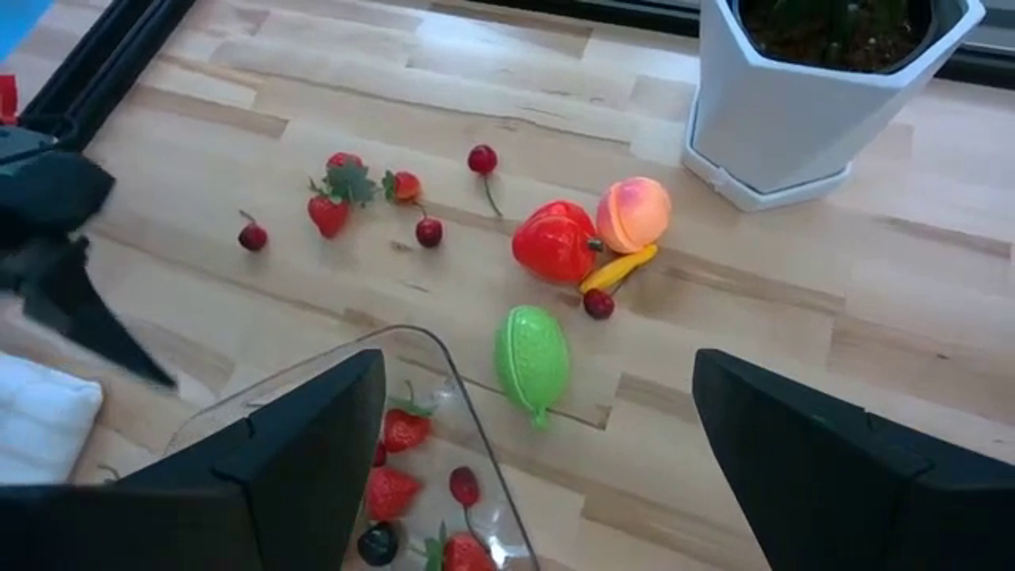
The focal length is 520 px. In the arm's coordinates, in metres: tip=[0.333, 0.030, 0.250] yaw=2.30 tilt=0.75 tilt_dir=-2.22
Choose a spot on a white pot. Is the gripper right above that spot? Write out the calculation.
White pot: pixel (787, 118)
Going straight down, the gripper lands at: (587, 446)
Offset right in the picture: about 0.132 m
Offset up in the picture: about 0.180 m
Picture right, in the arm's axes = (cos(yaw), sin(yaw)) = (cos(2.30), sin(2.30)) = (-0.666, 0.746)
Picture up, in the arm's axes = (-sin(yaw), cos(yaw)) = (-0.746, -0.666)
Move = offset right * picture right + offset up * picture up = 0.132 * (-0.666, 0.746) + 0.180 * (-0.746, -0.666) = (-0.222, -0.021) m
Target = tip + move = (0.333, 0.030) + (-0.222, -0.021) = (0.111, 0.009) m
Length of the move = sqrt((-0.222)^2 + (-0.021)^2) = 0.223 m
Lined up (within 0.02 m)? 0.223 >= 0.02, so no
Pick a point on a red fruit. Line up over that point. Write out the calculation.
Red fruit: pixel (392, 486)
Going straight down, the gripper lands at: (587, 446)
Offset right in the picture: about -0.126 m
Offset up in the picture: about -0.026 m
Picture right, in the arm's axes = (cos(yaw), sin(yaw)) = (cos(2.30), sin(2.30)) = (-0.666, 0.746)
Picture up, in the arm's axes = (-sin(yaw), cos(yaw)) = (-0.746, -0.666)
Move = offset right * picture right + offset up * picture up = -0.126 * (-0.666, 0.746) + (-0.026) * (-0.746, -0.666) = (0.103, -0.077) m
Target = tip + move = (0.333, 0.030) + (0.103, -0.077) = (0.436, -0.047) m
Length of the move = sqrt(0.103^2 + (-0.077)^2) = 0.129 m
Lined up before moving (within 0.02 m)? 0.129 >= 0.02, so no
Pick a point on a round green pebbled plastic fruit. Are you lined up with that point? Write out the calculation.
Round green pebbled plastic fruit: pixel (530, 346)
Going straight down, the gripper lands at: (587, 446)
Offset right in the picture: about -0.032 m
Offset up in the picture: about 0.060 m
Picture right, in the arm's axes = (cos(yaw), sin(yaw)) = (cos(2.30), sin(2.30)) = (-0.666, 0.746)
Picture up, in the arm's axes = (-sin(yaw), cos(yaw)) = (-0.746, -0.666)
Move = offset right * picture right + offset up * picture up = -0.032 * (-0.666, 0.746) + 0.060 * (-0.746, -0.666) = (-0.023, -0.064) m
Target = tip + move = (0.333, 0.030) + (-0.023, -0.064) = (0.310, -0.034) m
Length of the move = sqrt((-0.023)^2 + (-0.064)^2) = 0.068 m
Lined up (within 0.02 m)? 0.068 >= 0.02, so no
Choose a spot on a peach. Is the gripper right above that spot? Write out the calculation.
Peach: pixel (631, 213)
Going straight down, the gripper lands at: (587, 446)
Offset right in the picture: about 0.041 m
Offset up in the picture: about 0.157 m
Picture right, in the arm's axes = (cos(yaw), sin(yaw)) = (cos(2.30), sin(2.30)) = (-0.666, 0.746)
Picture up, in the arm's axes = (-sin(yaw), cos(yaw)) = (-0.746, -0.666)
Move = offset right * picture right + offset up * picture up = 0.041 * (-0.666, 0.746) + 0.157 * (-0.746, -0.666) = (-0.144, -0.074) m
Target = tip + move = (0.333, 0.030) + (-0.144, -0.074) = (0.189, -0.044) m
Length of the move = sqrt((-0.144)^2 + (-0.074)^2) = 0.162 m
Lined up (within 0.02 m)? 0.162 >= 0.02, so no
